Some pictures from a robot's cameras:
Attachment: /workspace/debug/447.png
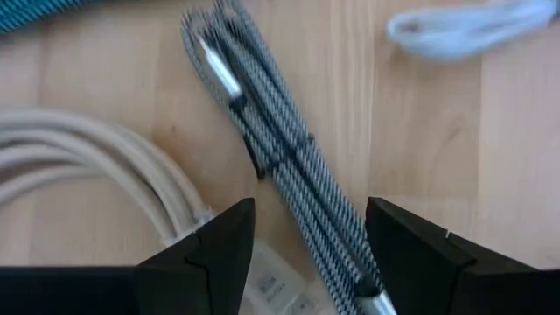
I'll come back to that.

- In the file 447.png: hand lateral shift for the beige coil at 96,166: Left: 0.080 m.
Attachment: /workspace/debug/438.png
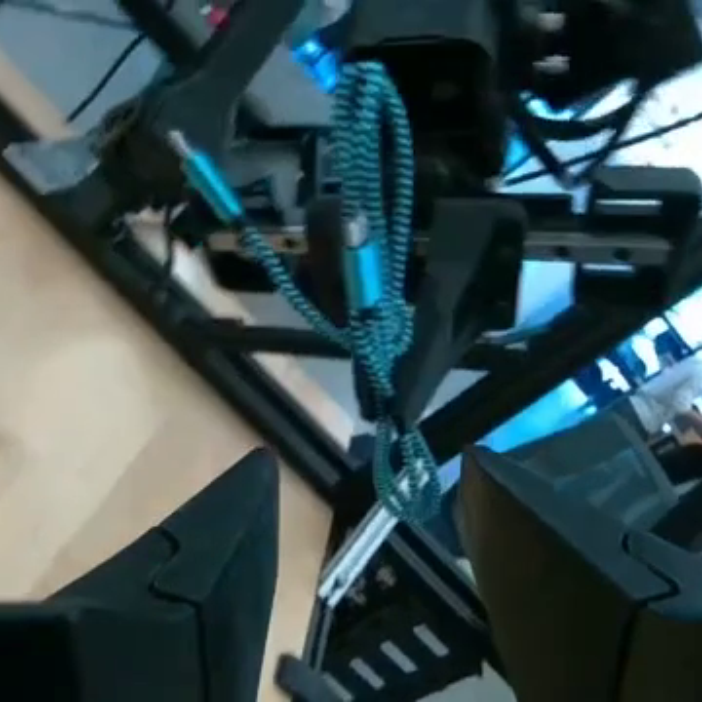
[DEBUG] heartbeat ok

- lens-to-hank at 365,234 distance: 0.157 m.
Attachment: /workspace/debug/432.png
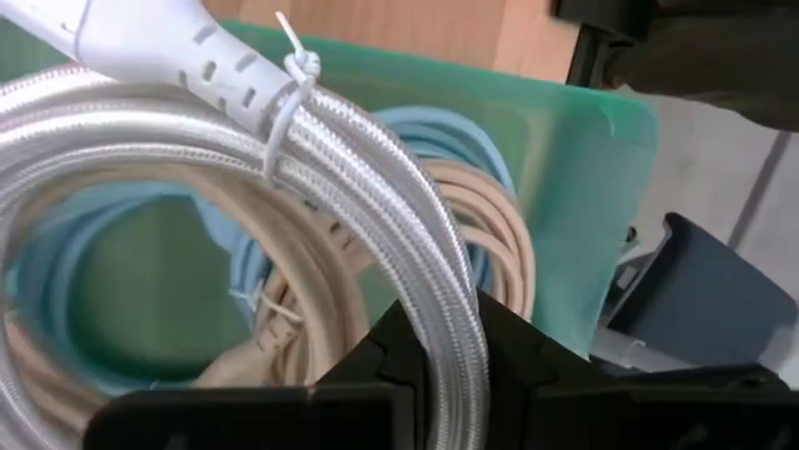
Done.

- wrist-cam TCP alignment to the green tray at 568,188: Right: 0.070 m / up: 0.007 m.
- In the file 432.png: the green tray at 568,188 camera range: 0.197 m.
